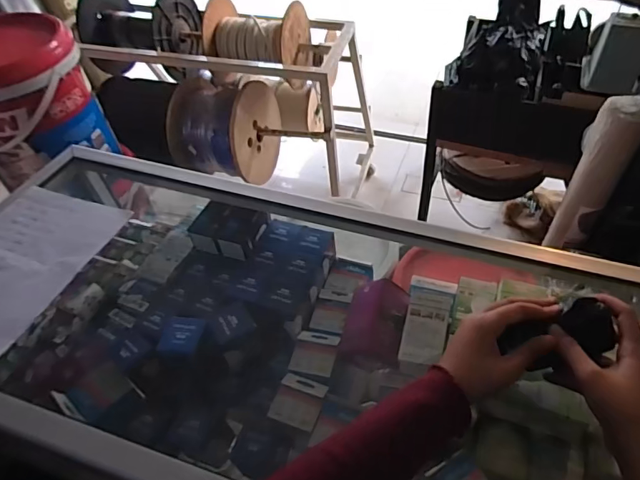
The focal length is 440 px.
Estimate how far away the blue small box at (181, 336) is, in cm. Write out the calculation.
Edges: (157, 350), (205, 321)
Physical size ≈ 7.3 cm
Size in the image = √((205 − 157)² + (350 − 321)²) = 56 px
Depth = focal length × physical size / size in the image = 440 × 7.3 / 56 = 57.4 cm
